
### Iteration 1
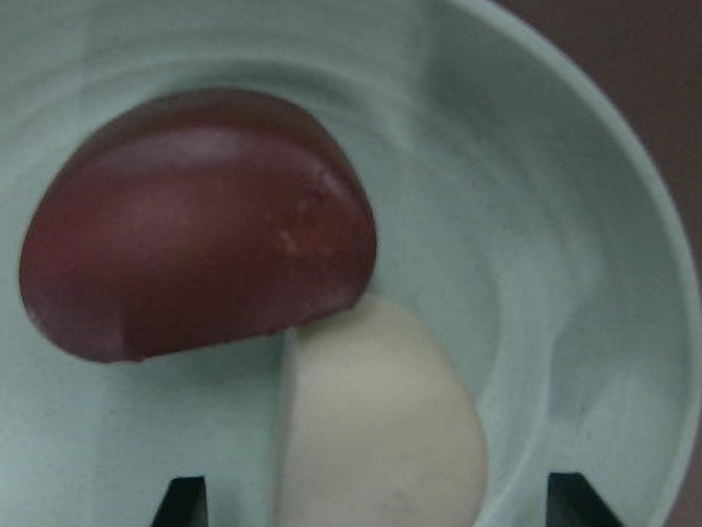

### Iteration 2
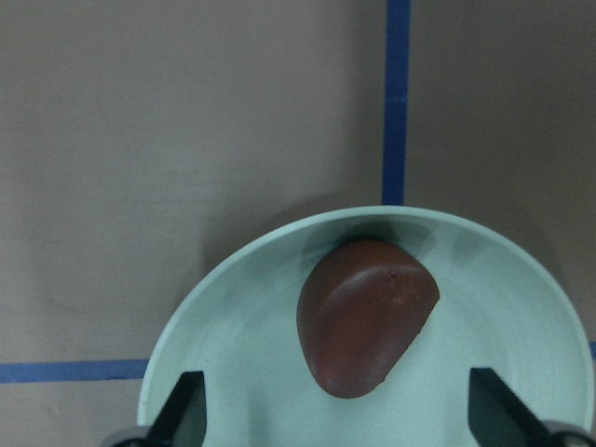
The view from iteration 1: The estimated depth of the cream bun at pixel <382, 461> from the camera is 5.2 inches.
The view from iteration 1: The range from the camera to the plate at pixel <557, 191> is 5.7 inches.
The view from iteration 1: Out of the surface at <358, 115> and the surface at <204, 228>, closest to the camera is the surface at <204, 228>.
